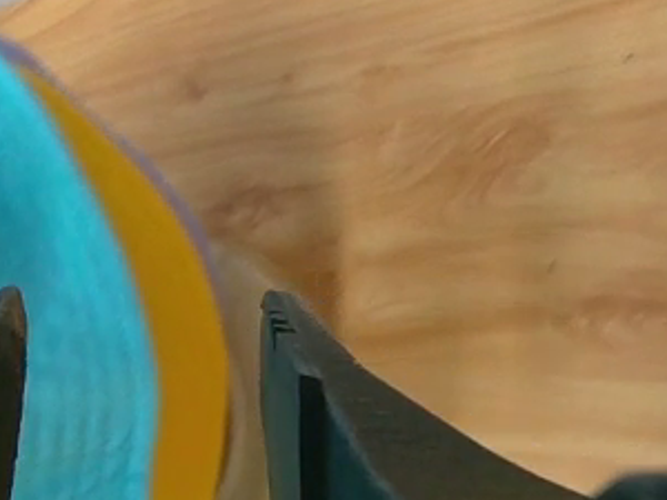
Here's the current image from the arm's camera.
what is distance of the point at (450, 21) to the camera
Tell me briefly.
Seen from the camera, the point at (450, 21) lies at a depth of 14 in.
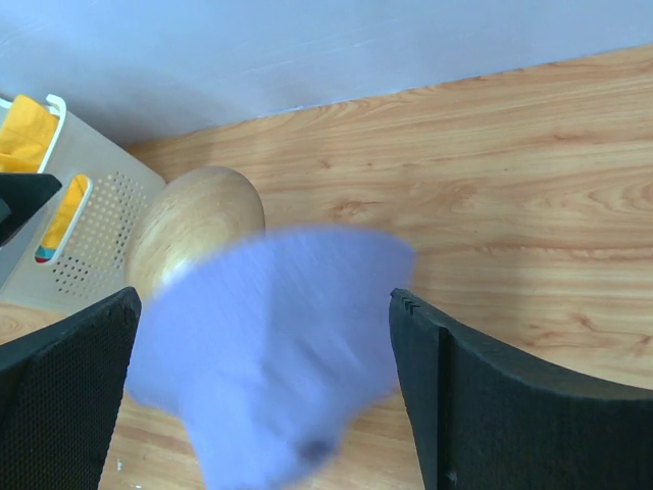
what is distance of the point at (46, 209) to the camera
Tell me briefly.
Seen from the camera, the point at (46, 209) lies at a depth of 18 in.
